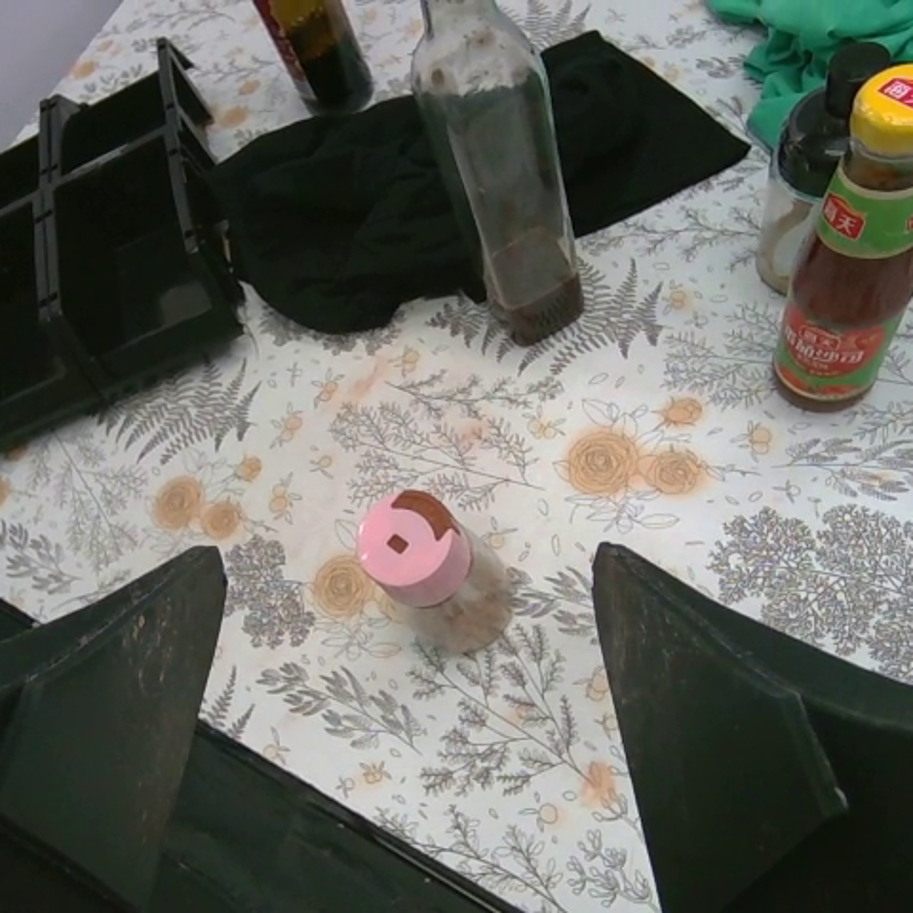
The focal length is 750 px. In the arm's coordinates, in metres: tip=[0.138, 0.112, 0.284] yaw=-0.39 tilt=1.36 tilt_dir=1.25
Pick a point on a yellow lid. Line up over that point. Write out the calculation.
Yellow lid: pixel (904, 113)
Where the gripper would land: (578, 735)
Error right in the image ≈ 0.154 m
Error up in the image ≈ 0.177 m
Image right, in the arm's axes = (cos(yaw), sin(yaw)) = (cos(-0.39), sin(-0.39)) = (0.925, -0.380)
Image up, in the arm's axes = (-sin(yaw), cos(yaw)) = (0.380, 0.925)
Move = error right × image right + error up × image up = 0.154 × (0.925, -0.380) + 0.177 × (0.380, 0.925) = (0.210, 0.105) m
Goal = tip + move = (0.138, 0.112) + (0.210, 0.105) = (0.348, 0.217) m
Length of the move = √(0.210² + 0.105²) = 0.235 m
Lined up already (within 0.02 m)? 0.235 ≥ 0.02, so no
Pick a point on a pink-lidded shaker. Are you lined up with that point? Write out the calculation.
Pink-lidded shaker: pixel (447, 581)
Where the gripper would land: (578, 735)
Error right in the image ≈ -0.042 m
Error up in the image ≈ 0.057 m
Image right, in the arm's axes = (cos(yaw), sin(yaw)) = (cos(-0.39), sin(-0.39)) = (0.925, -0.380)
Image up, in the arm's axes = (-sin(yaw), cos(yaw)) = (0.380, 0.925)
Move = error right × image right + error up × image up = -0.042 × (0.925, -0.380) + 0.057 × (0.380, 0.925) = (-0.017, 0.069) m
Goal = tip + move = (0.138, 0.112) + (-0.017, 0.069) = (0.121, 0.181) m
Length of the move = √((-0.017)² + 0.069²) = 0.071 m
Lined up (within 0.02 m)? 0.071 ≥ 0.02, so no
